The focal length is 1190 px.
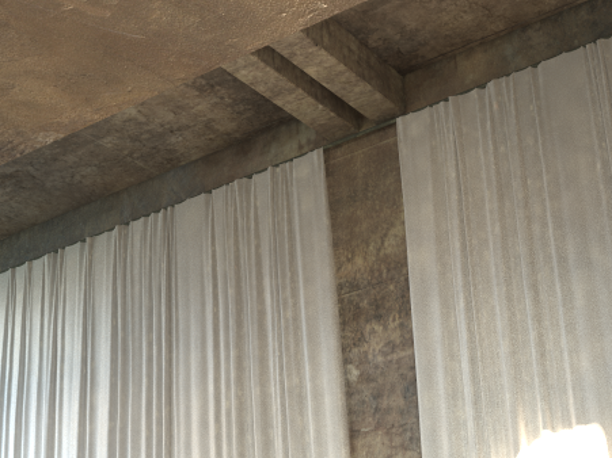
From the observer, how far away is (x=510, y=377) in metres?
12.3

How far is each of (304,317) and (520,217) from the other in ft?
9.71

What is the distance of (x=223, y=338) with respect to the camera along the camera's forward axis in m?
14.9

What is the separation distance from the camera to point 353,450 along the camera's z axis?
1341 centimetres

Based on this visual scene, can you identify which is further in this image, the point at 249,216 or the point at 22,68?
the point at 249,216

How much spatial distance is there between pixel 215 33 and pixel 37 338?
43.4 feet

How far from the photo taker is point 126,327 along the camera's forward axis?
1607 cm

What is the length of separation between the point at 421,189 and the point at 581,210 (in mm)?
2102

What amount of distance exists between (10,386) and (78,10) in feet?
44.2

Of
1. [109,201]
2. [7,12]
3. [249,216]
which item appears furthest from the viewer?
[109,201]

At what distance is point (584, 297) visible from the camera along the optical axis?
12122 mm

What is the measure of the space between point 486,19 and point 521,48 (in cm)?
53

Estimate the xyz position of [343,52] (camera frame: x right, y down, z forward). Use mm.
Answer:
(444, -2018, 13737)

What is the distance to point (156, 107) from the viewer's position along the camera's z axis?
15.3 m

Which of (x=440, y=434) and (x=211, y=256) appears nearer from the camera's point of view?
(x=440, y=434)

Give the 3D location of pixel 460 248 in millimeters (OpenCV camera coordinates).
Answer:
(1726, 222, 13198)

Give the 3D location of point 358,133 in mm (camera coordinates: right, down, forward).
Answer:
(662, -1176, 14798)

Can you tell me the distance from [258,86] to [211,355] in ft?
11.3

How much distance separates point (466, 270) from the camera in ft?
43.1

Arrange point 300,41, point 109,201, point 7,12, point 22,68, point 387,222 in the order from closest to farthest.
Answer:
point 7,12, point 22,68, point 300,41, point 387,222, point 109,201

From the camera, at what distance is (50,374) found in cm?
1656

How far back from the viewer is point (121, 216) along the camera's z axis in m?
17.1
